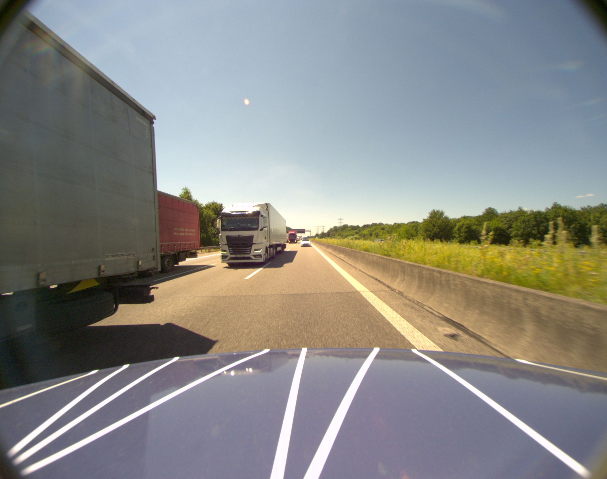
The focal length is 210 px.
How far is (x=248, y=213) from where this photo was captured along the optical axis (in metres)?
12.2

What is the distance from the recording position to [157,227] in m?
4.17

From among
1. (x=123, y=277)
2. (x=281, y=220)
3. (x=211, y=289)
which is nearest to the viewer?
(x=123, y=277)

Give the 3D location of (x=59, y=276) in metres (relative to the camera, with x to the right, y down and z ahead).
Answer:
(-2.84, 0.41, 2.47)

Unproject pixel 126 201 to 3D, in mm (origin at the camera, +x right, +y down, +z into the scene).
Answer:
(-2871, -640, 3429)

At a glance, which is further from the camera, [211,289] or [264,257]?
[264,257]

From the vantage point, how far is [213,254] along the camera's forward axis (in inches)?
961

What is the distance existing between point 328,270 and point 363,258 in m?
1.82

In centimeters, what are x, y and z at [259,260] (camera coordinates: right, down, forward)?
(-258, 105, 1210)

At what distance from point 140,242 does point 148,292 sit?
1.08 m

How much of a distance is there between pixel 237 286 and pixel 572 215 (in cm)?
9026

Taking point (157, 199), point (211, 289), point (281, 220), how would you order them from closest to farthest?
1. point (157, 199)
2. point (211, 289)
3. point (281, 220)

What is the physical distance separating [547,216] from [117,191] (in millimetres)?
90792

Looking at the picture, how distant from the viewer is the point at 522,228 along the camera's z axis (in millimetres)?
62167

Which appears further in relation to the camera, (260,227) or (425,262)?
(260,227)

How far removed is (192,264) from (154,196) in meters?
12.4

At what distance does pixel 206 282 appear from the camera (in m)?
8.54

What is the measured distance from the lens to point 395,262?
21.8 feet

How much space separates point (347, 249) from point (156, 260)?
10887 millimetres

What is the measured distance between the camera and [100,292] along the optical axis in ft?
11.2

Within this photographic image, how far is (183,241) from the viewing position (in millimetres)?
12331

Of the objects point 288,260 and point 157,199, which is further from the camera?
point 288,260

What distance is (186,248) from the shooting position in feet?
41.0
